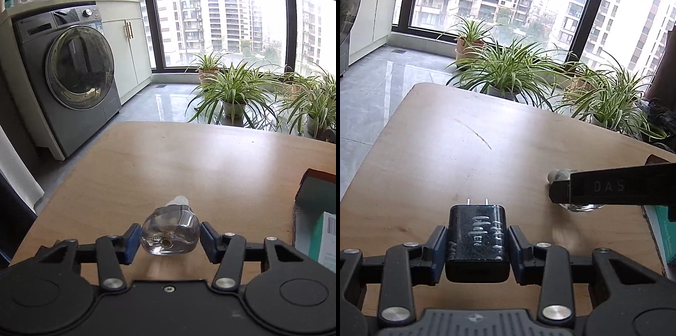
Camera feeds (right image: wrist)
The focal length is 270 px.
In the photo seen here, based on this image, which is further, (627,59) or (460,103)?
(627,59)

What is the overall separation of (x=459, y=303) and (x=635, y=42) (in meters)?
2.026

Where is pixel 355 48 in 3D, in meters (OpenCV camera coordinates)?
(-0.764, -0.623, 1.137)

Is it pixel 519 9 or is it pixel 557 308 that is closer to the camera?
pixel 557 308

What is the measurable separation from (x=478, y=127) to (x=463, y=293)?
224mm

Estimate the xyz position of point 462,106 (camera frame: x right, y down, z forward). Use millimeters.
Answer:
(-64, -88, 379)

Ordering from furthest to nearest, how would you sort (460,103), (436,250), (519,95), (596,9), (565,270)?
(596,9), (519,95), (460,103), (436,250), (565,270)

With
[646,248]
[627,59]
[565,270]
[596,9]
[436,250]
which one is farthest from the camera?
[627,59]

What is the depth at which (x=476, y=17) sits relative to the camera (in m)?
1.603

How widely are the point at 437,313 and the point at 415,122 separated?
0.290 meters

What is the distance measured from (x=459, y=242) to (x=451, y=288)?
6.2 centimetres

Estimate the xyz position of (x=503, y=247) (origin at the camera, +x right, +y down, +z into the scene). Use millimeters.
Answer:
(-2, 39, 132)

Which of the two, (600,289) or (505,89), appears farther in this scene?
(505,89)

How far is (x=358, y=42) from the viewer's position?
3.753ft

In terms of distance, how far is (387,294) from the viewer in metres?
0.066

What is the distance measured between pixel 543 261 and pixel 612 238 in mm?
184

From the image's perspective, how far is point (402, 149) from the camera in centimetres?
27.1

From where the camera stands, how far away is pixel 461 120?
0.352 meters

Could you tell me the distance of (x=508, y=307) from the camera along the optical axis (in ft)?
0.572

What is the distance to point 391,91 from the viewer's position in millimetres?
1113

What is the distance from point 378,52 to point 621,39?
1.633m

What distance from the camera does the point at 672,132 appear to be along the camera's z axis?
1.216 metres

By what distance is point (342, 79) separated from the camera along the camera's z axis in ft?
3.503
